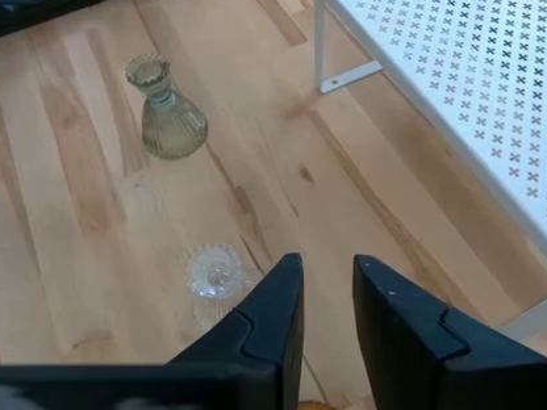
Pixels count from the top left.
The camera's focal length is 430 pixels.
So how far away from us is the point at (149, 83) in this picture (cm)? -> 37.9 centimeters
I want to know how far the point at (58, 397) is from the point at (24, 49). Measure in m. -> 0.619 meters
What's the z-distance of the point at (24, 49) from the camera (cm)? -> 54.0 centimeters
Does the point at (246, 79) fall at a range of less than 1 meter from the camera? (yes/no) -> Yes
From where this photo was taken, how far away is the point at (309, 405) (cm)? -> 32.3 centimeters
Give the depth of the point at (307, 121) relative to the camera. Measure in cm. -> 45.1 centimeters
